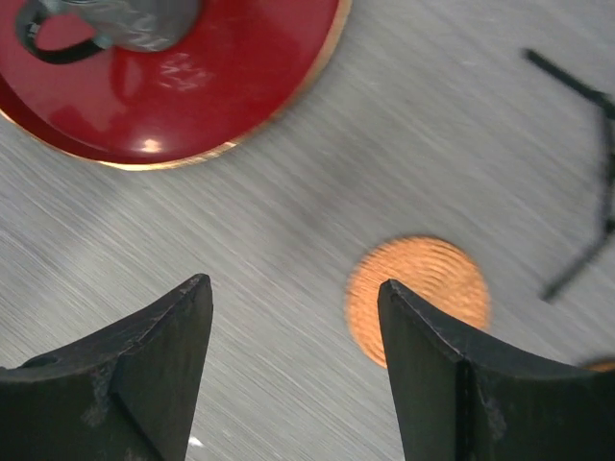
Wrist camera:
[request] Which is closer: the spot at pixel [423, 317], the spot at pixel [342, 18]? Format: JSON
[reply] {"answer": "spot at pixel [423, 317]"}
[request] Estimate how far the spot at pixel [453, 34] lies from the spot at pixel [153, 442] in the physical scene. Report lengths in meters. Format: JSON
[reply] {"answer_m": 0.327}
[request] Estimate the camera's range to the spot at pixel [453, 34]. Report lengths in meters. Format: JSON
[reply] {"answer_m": 0.312}
[request] The spot at pixel [358, 400] and the spot at pixel [342, 18]: distance? Report lengths in meters. Format: JSON
[reply] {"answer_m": 0.284}
[request] Which is closer to where the photo was taken from, the spot at pixel [153, 442] or the spot at pixel [518, 326]? Format: JSON
[reply] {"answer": "spot at pixel [153, 442]"}
[request] From where this photo was taken, how far away is the spot at pixel [38, 181]? Report lengths in meters. Format: JSON
[reply] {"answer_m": 0.324}
